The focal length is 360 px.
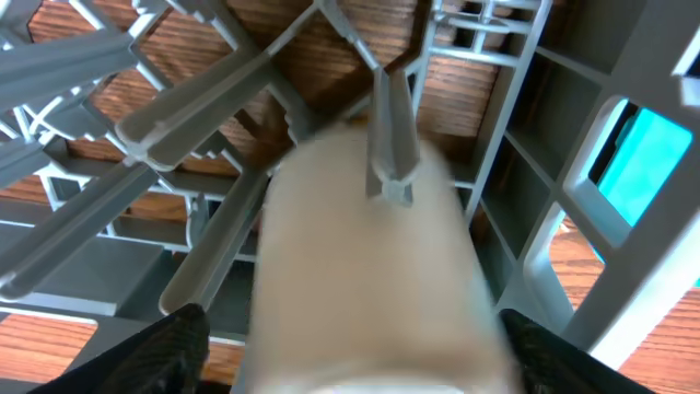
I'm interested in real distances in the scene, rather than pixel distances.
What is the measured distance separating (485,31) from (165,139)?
0.112 metres

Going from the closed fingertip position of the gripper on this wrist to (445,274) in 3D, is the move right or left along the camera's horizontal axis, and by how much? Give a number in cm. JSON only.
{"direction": "right", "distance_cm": 2.3}

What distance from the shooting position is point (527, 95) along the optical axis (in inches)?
5.50

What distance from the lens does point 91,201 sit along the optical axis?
12.9cm

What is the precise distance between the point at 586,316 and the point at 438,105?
0.315 feet

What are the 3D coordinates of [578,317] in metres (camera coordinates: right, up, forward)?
(0.055, -0.029, 0.085)

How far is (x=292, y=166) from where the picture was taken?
0.119 metres

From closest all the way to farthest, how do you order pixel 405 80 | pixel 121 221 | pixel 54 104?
pixel 405 80, pixel 54 104, pixel 121 221

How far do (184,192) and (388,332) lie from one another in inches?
5.22

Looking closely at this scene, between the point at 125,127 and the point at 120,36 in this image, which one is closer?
the point at 125,127

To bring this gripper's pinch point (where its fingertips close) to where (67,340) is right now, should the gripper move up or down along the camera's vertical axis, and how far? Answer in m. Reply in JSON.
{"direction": "down", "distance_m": 0.078}

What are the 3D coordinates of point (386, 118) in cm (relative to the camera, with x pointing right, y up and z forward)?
(1.0, 2.3, 10.2)

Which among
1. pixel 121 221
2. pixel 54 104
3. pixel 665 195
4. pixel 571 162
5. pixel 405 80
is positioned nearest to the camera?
pixel 665 195

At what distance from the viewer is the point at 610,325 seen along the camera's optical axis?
7.6cm

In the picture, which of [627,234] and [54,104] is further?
[54,104]

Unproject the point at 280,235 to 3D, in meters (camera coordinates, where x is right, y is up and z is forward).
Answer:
(-0.020, -0.010, 0.098)

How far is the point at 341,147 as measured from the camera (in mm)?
118

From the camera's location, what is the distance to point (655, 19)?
7.3 cm

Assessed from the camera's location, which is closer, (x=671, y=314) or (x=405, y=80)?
(x=405, y=80)

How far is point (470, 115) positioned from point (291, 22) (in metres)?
0.082

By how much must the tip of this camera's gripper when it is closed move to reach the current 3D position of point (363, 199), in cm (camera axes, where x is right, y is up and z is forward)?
(0.4, 3.3, 0.3)

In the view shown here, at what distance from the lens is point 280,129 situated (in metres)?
0.161

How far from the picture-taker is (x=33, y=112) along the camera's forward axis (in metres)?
0.134

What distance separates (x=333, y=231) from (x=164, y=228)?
0.142 meters

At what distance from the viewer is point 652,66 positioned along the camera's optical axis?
7.2 centimetres

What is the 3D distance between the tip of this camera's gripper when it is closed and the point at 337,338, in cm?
2.5
